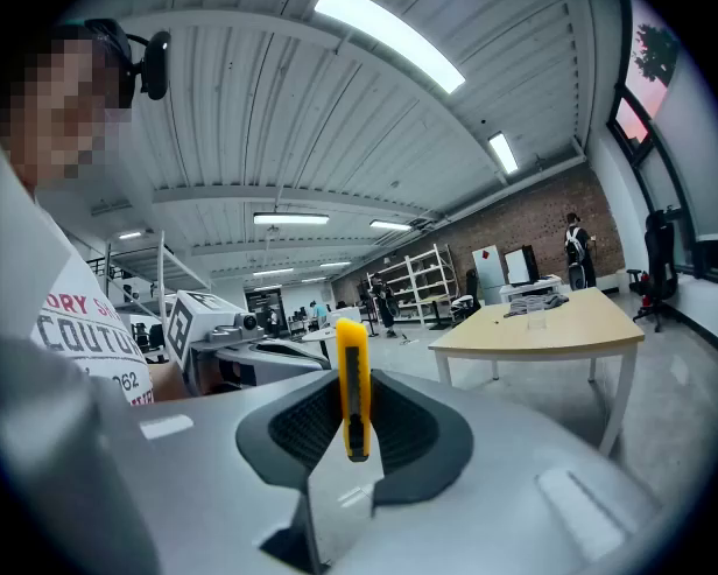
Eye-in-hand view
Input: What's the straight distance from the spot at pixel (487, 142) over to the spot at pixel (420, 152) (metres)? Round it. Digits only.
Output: 1.1
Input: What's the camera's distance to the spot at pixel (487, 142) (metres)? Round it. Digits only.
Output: 1.9
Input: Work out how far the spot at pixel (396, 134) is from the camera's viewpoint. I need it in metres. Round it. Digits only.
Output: 1.8
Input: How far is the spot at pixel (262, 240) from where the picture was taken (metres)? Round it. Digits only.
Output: 3.9
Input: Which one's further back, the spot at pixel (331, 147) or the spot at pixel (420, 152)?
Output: spot at pixel (420, 152)
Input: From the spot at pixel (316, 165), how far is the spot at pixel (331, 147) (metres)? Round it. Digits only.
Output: 0.3
